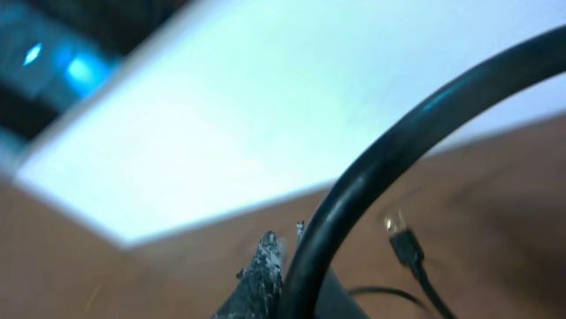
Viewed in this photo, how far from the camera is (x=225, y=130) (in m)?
0.512

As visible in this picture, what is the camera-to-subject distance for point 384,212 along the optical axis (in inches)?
17.70

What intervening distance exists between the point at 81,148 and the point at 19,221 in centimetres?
30.2

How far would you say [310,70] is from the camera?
0.407 meters

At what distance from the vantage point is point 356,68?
39.3cm

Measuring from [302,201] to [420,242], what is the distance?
242 millimetres

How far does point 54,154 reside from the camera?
65.1cm

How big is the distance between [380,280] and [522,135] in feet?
0.949

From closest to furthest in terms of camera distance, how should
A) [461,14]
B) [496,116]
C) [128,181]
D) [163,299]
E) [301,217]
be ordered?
[461,14] < [496,116] < [301,217] < [163,299] < [128,181]

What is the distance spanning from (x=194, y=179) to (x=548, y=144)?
0.599 m

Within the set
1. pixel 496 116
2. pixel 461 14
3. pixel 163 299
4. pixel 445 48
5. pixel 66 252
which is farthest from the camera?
pixel 66 252

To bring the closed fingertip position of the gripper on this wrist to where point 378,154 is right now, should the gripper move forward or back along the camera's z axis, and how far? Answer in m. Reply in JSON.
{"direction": "back", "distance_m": 0.042}

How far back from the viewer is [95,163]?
0.647 m

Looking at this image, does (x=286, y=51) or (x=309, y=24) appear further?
(x=286, y=51)

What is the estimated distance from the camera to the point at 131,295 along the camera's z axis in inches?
26.91

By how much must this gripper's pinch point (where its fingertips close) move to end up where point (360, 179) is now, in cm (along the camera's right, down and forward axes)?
(1.5, -3.1, -4.1)

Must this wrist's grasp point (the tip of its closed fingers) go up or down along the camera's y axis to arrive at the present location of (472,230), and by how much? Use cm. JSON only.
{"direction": "down", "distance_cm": 5.6}

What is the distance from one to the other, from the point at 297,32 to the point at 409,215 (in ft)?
0.996

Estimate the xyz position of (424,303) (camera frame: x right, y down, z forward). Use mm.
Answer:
(168, 170, 333)

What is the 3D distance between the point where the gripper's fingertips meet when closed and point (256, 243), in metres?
0.491

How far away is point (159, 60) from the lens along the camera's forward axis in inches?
17.46

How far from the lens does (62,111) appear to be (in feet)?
2.035

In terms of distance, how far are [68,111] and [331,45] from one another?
0.555m

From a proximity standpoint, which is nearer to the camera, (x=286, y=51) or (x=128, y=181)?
(x=286, y=51)

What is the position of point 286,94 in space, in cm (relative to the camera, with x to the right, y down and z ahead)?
(0.9, -9.8, 44.0)

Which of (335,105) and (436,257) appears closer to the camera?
(436,257)

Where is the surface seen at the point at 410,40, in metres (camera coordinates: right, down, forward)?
(0.163, -0.147, 0.357)
